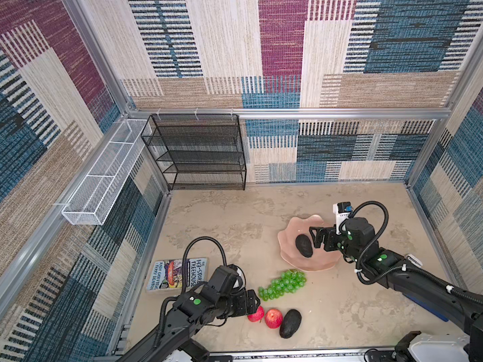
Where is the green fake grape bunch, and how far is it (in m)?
(289, 281), 0.863 m
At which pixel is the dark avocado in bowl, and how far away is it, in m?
(303, 243), 0.948 m
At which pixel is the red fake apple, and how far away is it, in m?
(273, 318), 0.795 m
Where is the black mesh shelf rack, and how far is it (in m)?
(191, 154), 1.138 m
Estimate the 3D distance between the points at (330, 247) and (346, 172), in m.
0.594
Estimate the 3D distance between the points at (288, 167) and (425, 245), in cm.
67.0
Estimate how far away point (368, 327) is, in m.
0.822
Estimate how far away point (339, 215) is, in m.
0.741
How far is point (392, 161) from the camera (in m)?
1.193
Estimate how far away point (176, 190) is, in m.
1.215
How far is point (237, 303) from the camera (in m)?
0.713
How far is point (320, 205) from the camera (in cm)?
116.3
